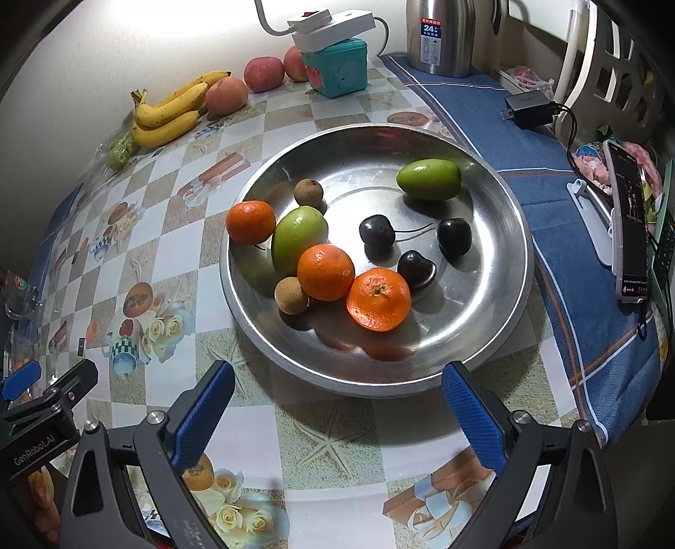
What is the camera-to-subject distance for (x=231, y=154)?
0.278m

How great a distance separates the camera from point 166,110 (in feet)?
0.961

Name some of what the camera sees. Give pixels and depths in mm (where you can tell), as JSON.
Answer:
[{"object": "teal box", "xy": [335, 63]}, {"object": "charger", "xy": [527, 110]}, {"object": "steel kettle", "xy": [438, 38]}, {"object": "phone", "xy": [630, 220]}, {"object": "round steel tray", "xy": [498, 202], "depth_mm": 174}]

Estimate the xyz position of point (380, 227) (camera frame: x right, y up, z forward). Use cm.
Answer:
(3.2, 4.6, 18.2)

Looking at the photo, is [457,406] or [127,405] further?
[127,405]

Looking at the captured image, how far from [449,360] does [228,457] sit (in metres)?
0.168

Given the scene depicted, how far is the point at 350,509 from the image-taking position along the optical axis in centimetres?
12.4

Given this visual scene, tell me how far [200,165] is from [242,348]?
0.260 meters

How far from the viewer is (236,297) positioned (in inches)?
6.46

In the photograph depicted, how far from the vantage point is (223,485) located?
13.7 centimetres

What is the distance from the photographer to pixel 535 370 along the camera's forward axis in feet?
0.469

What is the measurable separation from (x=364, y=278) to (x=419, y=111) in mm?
266

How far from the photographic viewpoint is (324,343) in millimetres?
175

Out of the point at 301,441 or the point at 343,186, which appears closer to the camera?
the point at 301,441

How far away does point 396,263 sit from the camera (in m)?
0.192

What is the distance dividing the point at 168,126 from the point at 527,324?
565 millimetres

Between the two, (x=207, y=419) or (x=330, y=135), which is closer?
(x=207, y=419)

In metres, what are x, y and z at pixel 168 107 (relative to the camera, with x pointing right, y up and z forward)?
(-0.290, 0.316, 0.292)
